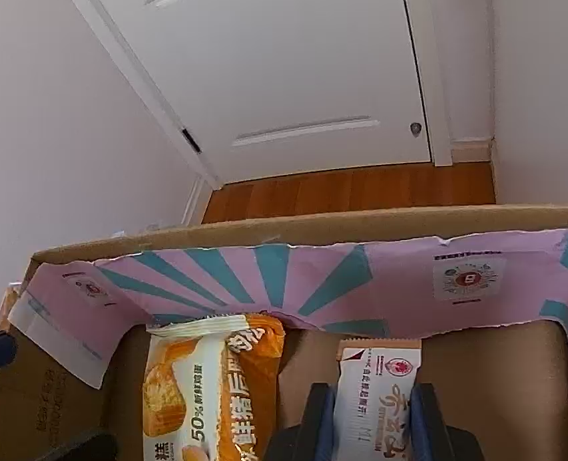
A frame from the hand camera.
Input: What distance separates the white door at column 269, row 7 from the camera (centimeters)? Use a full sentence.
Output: The distance from the camera to the white door at column 269, row 7 is 90.2 cm.
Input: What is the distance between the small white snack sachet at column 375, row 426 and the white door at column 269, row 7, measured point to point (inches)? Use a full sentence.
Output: The small white snack sachet at column 375, row 426 and the white door at column 269, row 7 sit about 39.5 in from each other.
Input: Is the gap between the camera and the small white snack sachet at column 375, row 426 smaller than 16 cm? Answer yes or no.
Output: yes
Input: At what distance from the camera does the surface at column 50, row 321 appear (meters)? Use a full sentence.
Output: The camera is separated from the surface at column 50, row 321 by 0.230 m.
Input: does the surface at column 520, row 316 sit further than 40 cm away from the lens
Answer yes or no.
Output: no
